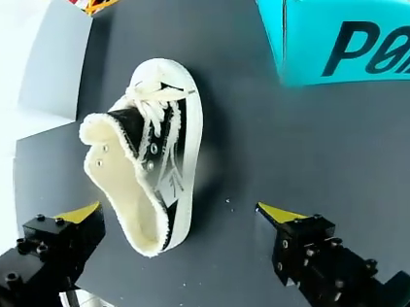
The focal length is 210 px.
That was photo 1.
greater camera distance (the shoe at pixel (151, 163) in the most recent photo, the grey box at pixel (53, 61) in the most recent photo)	The grey box
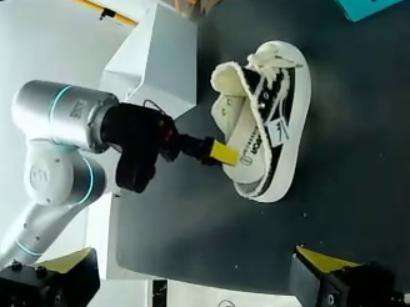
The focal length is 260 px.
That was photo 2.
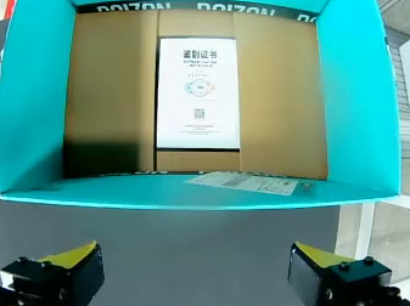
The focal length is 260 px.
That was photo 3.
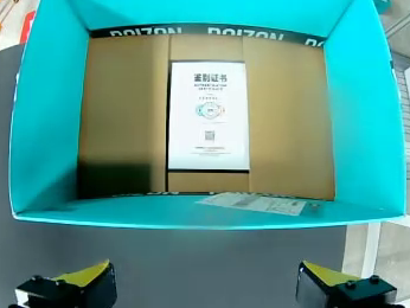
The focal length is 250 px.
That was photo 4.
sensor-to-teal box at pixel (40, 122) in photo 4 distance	237 millimetres
